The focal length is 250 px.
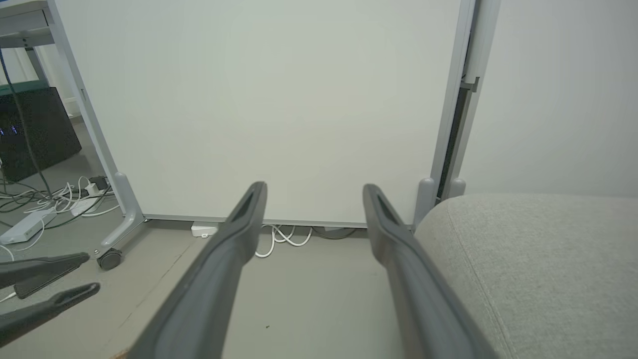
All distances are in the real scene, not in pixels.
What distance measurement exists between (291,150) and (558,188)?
2.427ft

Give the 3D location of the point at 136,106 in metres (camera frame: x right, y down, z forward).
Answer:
(-0.505, -0.205, 0.675)

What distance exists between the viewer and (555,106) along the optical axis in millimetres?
543

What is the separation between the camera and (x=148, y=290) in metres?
0.671

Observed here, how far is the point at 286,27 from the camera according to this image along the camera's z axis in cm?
54.3

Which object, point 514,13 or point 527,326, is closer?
point 527,326

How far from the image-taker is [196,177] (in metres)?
0.765

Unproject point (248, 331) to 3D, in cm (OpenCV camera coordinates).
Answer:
(-15.8, 35.6, 56.4)

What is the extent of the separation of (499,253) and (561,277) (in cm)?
5.9

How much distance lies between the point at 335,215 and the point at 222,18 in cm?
59.9

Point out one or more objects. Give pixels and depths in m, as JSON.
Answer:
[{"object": "seat", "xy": [539, 260], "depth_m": 0.257}]

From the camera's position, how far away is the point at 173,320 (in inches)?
2.14

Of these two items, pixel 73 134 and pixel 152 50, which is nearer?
pixel 152 50

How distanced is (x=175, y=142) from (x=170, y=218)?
303 millimetres

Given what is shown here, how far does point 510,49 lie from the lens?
0.505 metres

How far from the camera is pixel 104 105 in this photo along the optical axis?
26.99 inches

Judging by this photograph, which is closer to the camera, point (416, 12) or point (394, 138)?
point (416, 12)

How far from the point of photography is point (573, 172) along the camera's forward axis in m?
0.608
